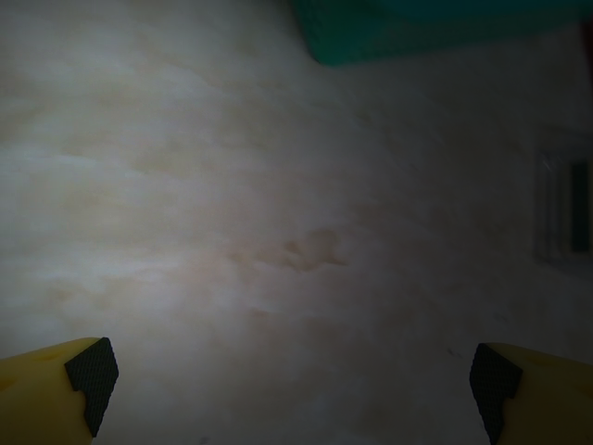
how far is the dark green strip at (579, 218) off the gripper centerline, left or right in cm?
25.1 cm to the right
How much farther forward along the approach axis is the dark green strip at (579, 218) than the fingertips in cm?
21.9 cm
